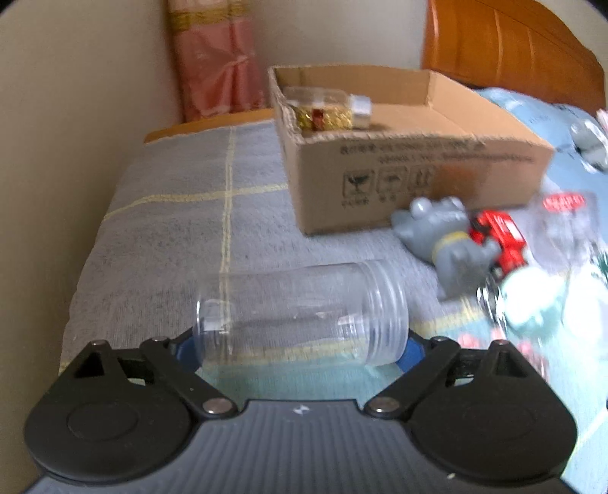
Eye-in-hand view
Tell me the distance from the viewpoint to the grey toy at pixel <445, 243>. Roughly 0.155 metres from the viewpoint.
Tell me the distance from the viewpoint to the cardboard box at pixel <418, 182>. Roughly 0.182 metres from the viewpoint.
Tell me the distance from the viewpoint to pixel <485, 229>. Roughly 0.171 metres from the viewpoint.
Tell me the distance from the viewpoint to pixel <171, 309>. Roughly 0.165 metres from the viewpoint.
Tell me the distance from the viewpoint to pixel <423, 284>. Roughly 0.176 metres from the viewpoint.
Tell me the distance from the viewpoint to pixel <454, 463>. Roughly 0.037 metres from the viewpoint.
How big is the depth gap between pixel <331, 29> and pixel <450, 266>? Roughly 0.692 metres.
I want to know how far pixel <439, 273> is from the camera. 0.158 metres or so.
